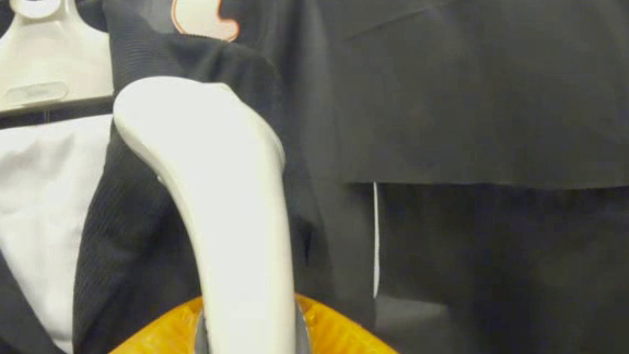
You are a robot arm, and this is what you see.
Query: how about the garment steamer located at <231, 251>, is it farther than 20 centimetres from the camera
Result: nope
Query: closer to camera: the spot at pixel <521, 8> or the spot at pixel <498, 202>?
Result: spot at pixel <521, 8>
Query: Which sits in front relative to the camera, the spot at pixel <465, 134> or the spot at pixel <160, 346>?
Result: spot at pixel <160, 346>
